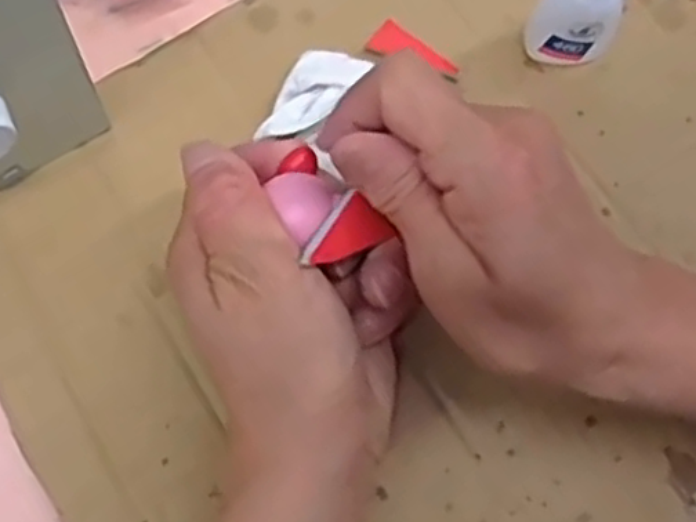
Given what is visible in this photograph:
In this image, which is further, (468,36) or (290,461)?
(468,36)

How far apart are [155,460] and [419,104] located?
0.525ft

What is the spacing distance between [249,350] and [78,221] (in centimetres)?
11.5

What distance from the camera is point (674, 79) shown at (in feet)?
1.288

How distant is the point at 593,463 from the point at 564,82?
15.3cm

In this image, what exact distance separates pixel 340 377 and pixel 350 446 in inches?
0.82

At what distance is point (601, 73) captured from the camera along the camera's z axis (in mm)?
388

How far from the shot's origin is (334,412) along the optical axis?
279mm

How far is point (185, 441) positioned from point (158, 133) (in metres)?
0.121

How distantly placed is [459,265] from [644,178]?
14.4cm

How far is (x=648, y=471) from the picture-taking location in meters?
0.343

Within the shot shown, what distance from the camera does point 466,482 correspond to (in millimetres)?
338

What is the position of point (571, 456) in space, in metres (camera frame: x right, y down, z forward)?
(0.079, 0.068, 0.342)

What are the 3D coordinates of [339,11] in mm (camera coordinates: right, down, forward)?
(-4, -109, 389)

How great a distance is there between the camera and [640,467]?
0.342 metres

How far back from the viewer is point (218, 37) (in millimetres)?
382

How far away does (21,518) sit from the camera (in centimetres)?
32.8

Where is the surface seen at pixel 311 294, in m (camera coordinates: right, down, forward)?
(-0.011, 0.009, 0.281)

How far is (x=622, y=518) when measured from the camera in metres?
0.338
